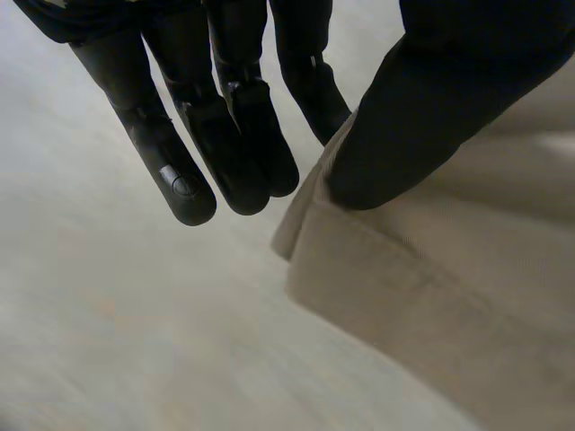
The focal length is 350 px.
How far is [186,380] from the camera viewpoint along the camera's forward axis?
1.681 feet

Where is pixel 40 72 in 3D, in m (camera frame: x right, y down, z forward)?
(-0.447, -0.264, 0.631)

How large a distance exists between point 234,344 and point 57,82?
0.555m

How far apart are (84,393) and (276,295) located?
31.2 centimetres

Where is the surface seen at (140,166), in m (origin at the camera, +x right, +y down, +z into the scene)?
(-0.247, -0.087, 0.589)

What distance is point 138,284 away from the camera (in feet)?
1.786

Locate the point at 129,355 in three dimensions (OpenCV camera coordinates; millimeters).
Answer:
(-235, 203, 520)

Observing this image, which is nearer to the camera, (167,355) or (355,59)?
(167,355)

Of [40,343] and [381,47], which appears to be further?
[381,47]

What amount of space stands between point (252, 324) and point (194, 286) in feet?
0.348

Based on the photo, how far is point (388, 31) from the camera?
25.68 inches

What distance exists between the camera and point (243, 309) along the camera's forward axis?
536mm

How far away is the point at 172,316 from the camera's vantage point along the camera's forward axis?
0.533 m

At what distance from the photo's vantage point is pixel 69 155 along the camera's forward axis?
1.948 feet

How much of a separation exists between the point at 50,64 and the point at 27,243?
0.330 meters

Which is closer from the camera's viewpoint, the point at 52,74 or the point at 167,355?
the point at 167,355

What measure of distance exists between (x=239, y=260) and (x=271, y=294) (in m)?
0.073

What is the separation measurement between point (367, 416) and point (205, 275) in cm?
31.5

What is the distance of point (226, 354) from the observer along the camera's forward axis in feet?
1.708

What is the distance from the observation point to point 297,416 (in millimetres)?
502

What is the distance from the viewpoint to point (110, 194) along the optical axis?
1.896 ft
